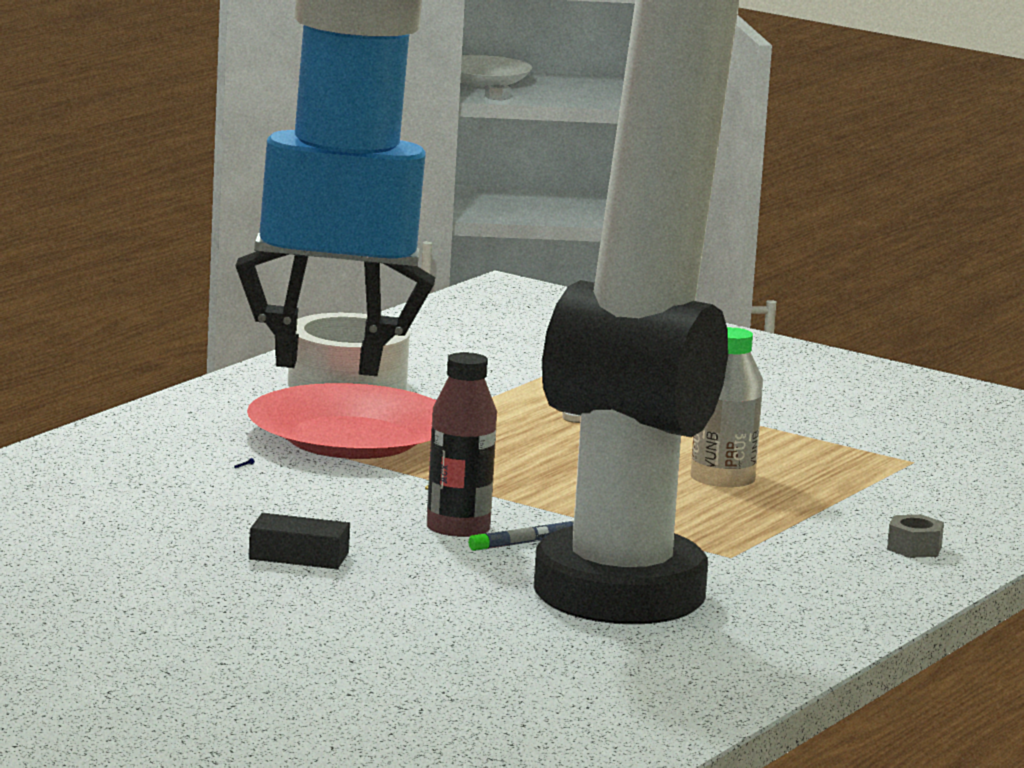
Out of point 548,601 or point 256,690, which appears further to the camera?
point 548,601

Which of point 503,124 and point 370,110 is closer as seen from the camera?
point 370,110

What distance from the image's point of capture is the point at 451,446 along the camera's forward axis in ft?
9.64

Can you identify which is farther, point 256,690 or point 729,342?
point 729,342

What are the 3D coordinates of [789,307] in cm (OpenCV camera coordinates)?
(41.5, -11.4, 596.7)

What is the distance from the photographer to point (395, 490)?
3.05m

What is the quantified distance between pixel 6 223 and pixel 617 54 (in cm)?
169.8

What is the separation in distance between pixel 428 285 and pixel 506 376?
3.330ft

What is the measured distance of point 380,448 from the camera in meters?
3.09

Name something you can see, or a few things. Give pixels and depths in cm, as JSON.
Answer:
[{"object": "nut", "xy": [915, 536], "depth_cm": 296.7}, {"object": "plate", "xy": [346, 419], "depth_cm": 320.3}]

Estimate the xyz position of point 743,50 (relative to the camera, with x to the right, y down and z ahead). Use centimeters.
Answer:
(25.3, -36.5, 436.2)

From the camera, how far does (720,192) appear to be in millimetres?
4463

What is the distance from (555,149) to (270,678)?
2172mm

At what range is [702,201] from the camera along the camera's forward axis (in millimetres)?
2771

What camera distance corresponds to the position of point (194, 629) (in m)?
2.74

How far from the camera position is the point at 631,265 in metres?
2.76

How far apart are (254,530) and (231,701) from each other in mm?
276

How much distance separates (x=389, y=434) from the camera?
10.405 ft
